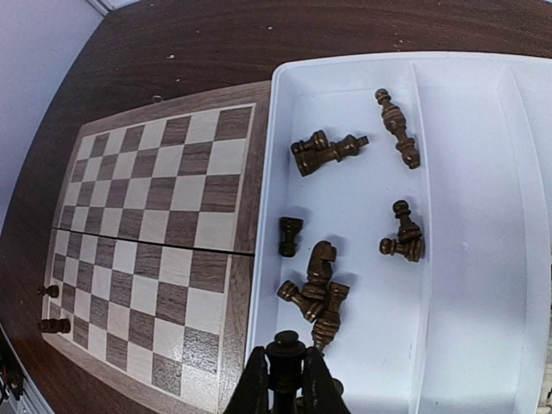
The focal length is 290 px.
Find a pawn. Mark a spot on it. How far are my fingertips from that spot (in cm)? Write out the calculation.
Where the fingertips would meet: at (284, 360), depth ~ 9.2 cm
Pawn: at (316, 142), depth ~ 21.0 cm
Forward = object depth - fingertip depth = 21.0 - 9.2 = 11.8 cm
Right of the fingertips ~ 2.5 cm
Down from the fingertips ~ -10.0 cm
Straight-line distance = sqrt(forward**2 + right**2 + down**2) = sqrt(11.8**2 + 2.5**2 + (-10.0)**2) = 15.7 cm
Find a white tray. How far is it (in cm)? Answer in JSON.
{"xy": [443, 334], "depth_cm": 15.8}
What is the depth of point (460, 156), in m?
0.185
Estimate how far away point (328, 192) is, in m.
0.210
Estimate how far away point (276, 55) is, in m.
0.271
